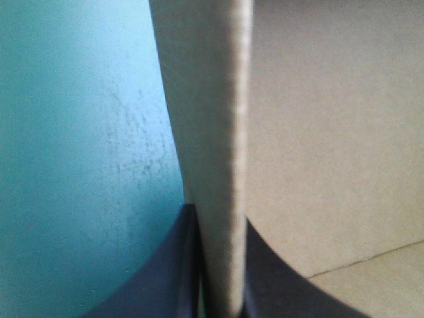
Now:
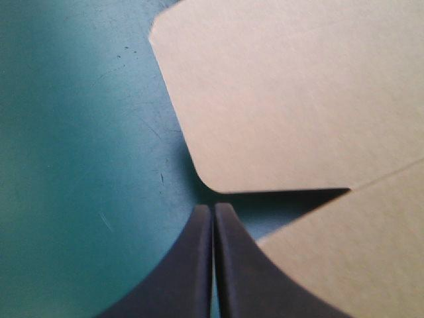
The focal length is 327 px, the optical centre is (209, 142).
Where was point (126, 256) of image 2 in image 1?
out of view
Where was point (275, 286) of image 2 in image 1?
on the gripper
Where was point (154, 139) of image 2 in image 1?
out of view
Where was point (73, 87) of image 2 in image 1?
out of view
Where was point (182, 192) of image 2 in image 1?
out of view
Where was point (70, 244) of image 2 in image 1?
out of view
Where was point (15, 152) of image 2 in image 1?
out of view
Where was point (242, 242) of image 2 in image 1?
on the gripper
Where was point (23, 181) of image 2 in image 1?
out of view
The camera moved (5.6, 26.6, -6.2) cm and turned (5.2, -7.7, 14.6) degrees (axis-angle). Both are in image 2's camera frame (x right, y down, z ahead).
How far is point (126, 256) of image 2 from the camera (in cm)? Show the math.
In image 1: out of view, so can't triangulate
Estimated depth ~ 25.3 cm
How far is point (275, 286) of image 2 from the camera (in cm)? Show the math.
In image 1: it moves with the camera, so can't triangulate
Estimated depth ~ 6.8 cm
